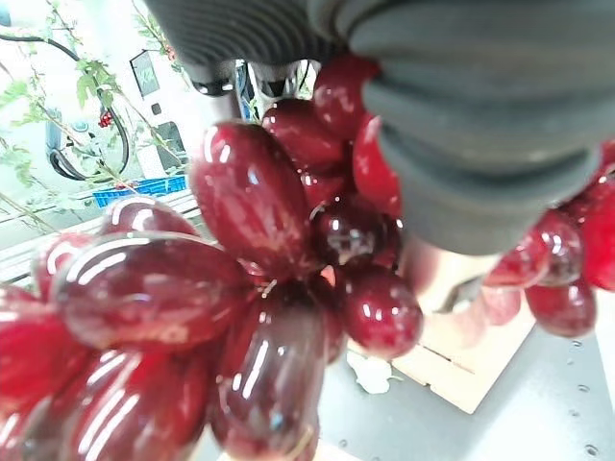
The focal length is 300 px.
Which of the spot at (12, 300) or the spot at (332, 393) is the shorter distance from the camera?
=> the spot at (12, 300)
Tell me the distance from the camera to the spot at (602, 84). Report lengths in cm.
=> 3.7 centimeters
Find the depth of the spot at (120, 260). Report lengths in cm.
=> 5.8 centimeters
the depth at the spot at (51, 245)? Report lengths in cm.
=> 7.5 centimeters
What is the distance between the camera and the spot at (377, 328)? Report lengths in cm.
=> 7.4 centimeters
